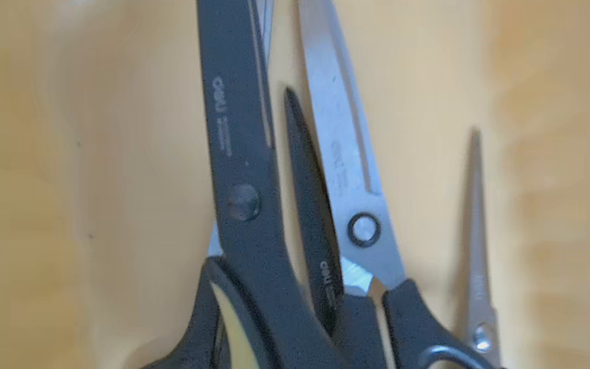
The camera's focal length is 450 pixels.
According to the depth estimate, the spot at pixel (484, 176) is 5.5 inches from the camera.
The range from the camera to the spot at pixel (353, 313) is 4.9 inches.
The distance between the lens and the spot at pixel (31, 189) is 5.0 inches.
